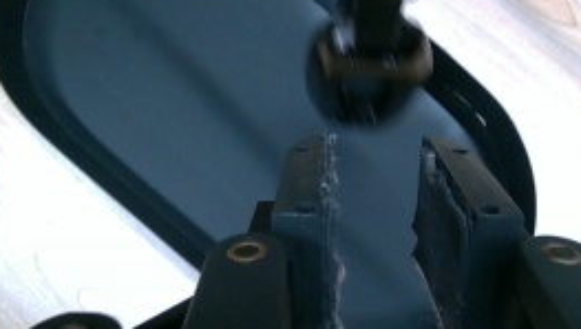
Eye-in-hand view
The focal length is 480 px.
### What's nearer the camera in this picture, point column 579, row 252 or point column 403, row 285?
Closer: point column 579, row 252

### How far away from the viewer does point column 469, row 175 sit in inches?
Around 3.4 inches.

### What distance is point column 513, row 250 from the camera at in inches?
2.9 inches.

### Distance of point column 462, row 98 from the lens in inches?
Point column 462, row 98 sits about 9.8 inches away.

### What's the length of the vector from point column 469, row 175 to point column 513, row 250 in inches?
Close to 0.7 inches.

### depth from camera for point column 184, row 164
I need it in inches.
About 10.1 inches.

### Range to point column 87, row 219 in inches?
10.2 inches from the camera.

